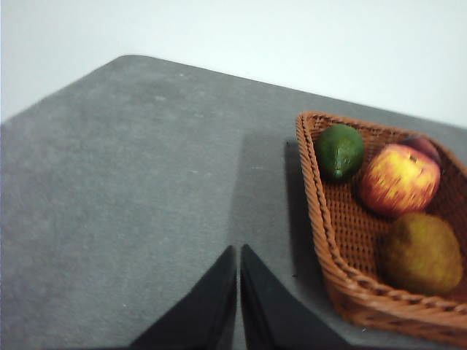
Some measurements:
**Question:** If the image is split into two equal columns numbered 0 and 1 from the right, which holds the basket @ (347, 232), column 1 or column 0?
[A] column 1 [B] column 0
**Answer:** B

**Question:** If you stood in front of the camera looking at it, would the green fruit @ (339, 145) be on your left?
[A] yes [B] no
**Answer:** A

